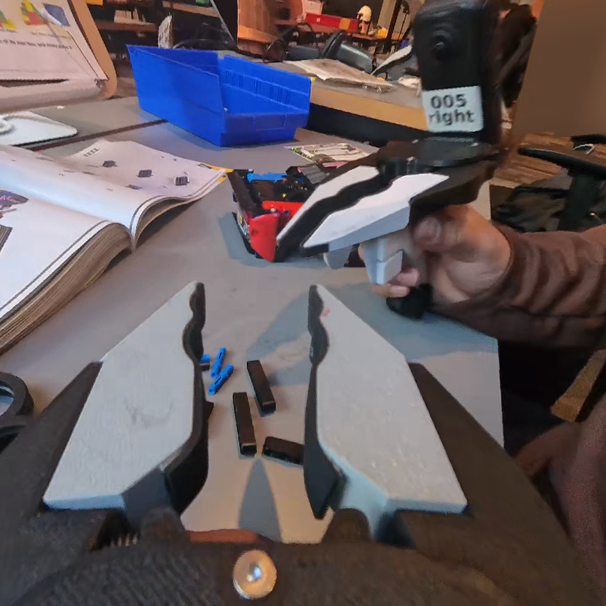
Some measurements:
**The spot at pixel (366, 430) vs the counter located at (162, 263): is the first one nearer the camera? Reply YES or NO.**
YES

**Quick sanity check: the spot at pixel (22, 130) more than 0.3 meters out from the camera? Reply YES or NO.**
YES

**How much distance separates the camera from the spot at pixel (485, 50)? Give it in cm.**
Roughly 23.1 centimeters from the viewpoint.

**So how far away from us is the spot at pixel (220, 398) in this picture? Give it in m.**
Around 0.211 meters.

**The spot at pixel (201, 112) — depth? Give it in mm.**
That's 600 millimeters.

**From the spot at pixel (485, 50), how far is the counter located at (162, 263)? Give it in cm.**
approx 26.5 centimeters

